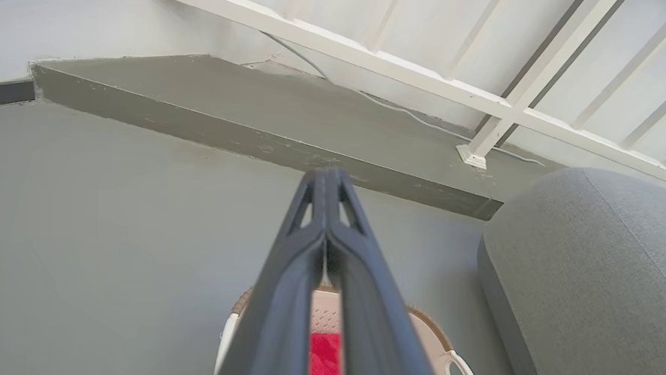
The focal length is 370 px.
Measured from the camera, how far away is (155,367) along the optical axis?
0.439 m

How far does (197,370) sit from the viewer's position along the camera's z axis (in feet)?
1.505

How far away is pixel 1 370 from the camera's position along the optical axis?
1.211ft

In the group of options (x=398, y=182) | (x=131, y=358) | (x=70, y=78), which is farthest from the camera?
(x=398, y=182)

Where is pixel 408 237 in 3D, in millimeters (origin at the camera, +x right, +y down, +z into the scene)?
(154, 102, 775)

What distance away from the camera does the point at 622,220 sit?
0.516 meters

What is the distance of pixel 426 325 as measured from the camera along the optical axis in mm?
488

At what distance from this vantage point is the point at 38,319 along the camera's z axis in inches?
16.31

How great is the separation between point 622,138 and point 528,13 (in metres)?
0.417

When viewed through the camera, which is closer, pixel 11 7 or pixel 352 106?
pixel 11 7

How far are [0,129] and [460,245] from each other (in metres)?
0.891

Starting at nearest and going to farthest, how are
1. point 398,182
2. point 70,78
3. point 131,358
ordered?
point 131,358 → point 70,78 → point 398,182

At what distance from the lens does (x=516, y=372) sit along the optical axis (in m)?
0.593

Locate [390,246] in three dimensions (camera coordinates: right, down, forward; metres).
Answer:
(0.110, 0.113, 0.735)

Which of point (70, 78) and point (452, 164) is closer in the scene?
point (70, 78)

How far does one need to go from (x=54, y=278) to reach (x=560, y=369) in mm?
671

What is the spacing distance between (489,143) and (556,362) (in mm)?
545

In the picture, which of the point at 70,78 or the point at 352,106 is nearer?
the point at 70,78

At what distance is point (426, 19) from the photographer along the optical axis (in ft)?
2.903

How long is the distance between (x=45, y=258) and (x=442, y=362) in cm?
51.8

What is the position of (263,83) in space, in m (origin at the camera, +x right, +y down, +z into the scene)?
(-0.165, -0.246, 0.842)

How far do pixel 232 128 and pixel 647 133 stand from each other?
1013mm

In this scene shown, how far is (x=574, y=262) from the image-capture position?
0.530 metres
